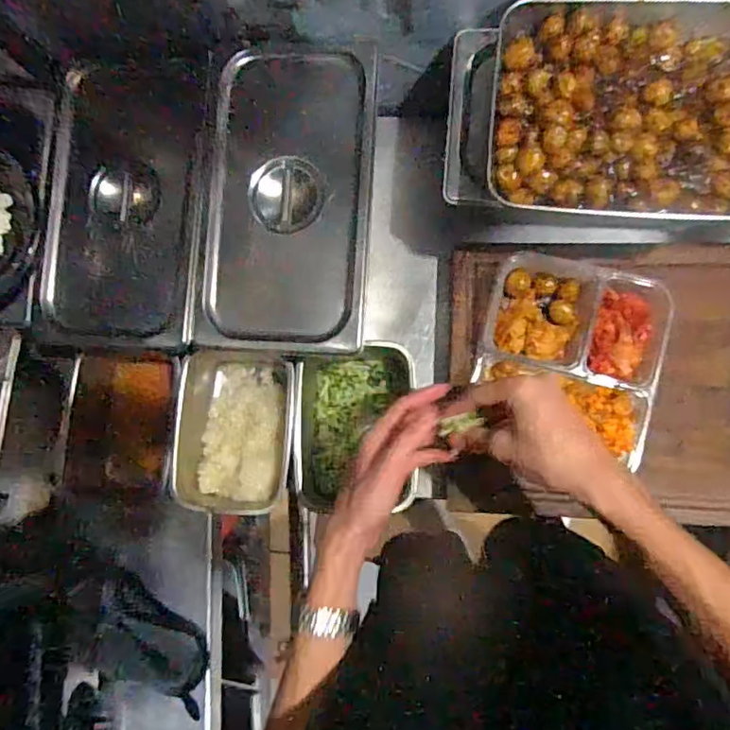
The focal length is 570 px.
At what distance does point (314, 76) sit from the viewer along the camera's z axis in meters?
0.585

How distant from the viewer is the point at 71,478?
2.218 feet

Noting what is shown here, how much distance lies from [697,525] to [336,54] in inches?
26.03

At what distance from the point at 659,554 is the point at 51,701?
67.3 centimetres

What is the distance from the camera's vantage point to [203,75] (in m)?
0.590

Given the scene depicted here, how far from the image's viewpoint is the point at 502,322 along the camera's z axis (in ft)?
2.050

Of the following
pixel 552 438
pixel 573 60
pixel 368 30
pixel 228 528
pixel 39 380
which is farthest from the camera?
pixel 228 528

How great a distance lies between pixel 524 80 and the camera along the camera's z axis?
514 mm

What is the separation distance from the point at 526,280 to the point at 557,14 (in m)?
0.250

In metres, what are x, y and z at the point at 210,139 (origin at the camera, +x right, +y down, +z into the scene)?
(-0.159, -0.232, 0.586)

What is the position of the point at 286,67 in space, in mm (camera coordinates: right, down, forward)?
(-80, -304, 582)

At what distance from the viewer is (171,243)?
25.62 inches

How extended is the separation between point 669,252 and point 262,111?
478 mm

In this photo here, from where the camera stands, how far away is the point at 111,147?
0.610 meters

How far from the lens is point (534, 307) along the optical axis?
62.4 cm

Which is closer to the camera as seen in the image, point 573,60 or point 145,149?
point 573,60

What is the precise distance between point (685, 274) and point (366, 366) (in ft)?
1.256

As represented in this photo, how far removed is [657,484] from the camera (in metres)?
0.679

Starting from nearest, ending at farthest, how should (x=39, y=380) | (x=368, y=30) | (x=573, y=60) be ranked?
(x=573, y=60), (x=368, y=30), (x=39, y=380)

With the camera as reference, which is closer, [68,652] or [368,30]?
[368,30]

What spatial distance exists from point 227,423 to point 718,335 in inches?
23.15

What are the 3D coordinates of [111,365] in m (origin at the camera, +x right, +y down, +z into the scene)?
(-0.310, 0.001, 0.696)

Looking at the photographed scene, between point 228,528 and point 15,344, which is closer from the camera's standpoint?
point 15,344
